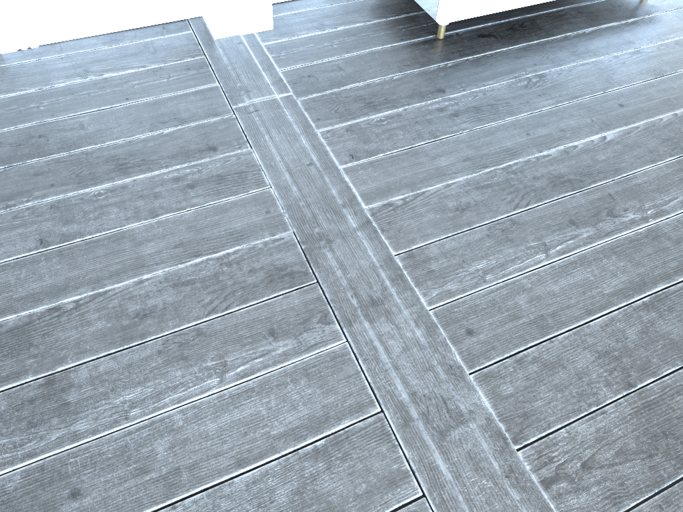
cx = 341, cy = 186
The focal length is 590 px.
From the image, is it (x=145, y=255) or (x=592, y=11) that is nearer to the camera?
(x=145, y=255)

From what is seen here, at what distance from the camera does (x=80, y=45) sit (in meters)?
2.08

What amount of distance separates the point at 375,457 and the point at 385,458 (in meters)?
0.02

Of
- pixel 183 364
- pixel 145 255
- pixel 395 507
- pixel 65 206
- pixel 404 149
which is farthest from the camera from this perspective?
pixel 404 149

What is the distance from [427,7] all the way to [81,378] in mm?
1596

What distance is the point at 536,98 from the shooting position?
198 cm

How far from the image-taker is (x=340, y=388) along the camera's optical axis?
124 cm

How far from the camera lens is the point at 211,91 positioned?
1.93 m

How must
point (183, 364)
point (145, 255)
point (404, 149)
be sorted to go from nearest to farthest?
1. point (183, 364)
2. point (145, 255)
3. point (404, 149)

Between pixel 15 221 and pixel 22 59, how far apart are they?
76 centimetres

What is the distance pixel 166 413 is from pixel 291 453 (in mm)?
265

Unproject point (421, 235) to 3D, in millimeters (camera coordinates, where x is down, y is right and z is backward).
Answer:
(130, 210, -1537)

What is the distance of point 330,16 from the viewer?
2291 millimetres

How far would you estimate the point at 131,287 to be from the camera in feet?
4.56

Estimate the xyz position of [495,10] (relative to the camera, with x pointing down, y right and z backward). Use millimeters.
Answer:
(-632, 553, -2112)

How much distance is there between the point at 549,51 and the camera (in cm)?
218

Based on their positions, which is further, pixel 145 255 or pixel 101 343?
pixel 145 255

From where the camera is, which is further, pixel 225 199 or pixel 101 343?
pixel 225 199

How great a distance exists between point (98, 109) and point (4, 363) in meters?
0.86

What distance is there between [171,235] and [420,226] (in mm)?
647

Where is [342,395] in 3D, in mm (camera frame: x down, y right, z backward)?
(437, 2, -1228)

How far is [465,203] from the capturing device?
162 centimetres

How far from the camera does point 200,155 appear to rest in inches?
67.6
